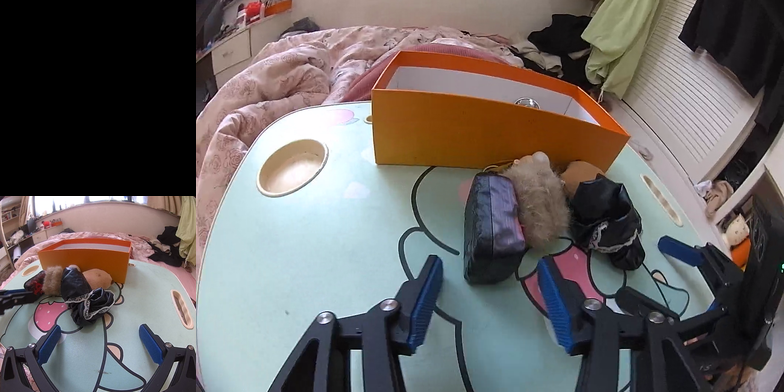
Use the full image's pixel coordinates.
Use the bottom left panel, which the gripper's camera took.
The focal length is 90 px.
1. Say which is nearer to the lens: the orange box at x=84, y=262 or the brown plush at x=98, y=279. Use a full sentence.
Between the brown plush at x=98, y=279 and the orange box at x=84, y=262, the nearer to the camera turns out to be the brown plush.
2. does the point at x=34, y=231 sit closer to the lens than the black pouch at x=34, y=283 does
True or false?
False.
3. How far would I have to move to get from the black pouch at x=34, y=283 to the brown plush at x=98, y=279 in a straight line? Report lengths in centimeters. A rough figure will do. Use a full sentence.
As the crow flies, the black pouch at x=34, y=283 to the brown plush at x=98, y=279 is 11 centimeters.
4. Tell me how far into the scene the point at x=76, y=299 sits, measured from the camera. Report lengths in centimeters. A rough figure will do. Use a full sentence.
The point at x=76, y=299 sits 10 centimeters from the camera.
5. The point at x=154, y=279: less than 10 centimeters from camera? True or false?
False.
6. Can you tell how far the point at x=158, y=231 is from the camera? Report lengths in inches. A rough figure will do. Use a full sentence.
The z-distance from the camera to the point at x=158, y=231 is 33 inches.
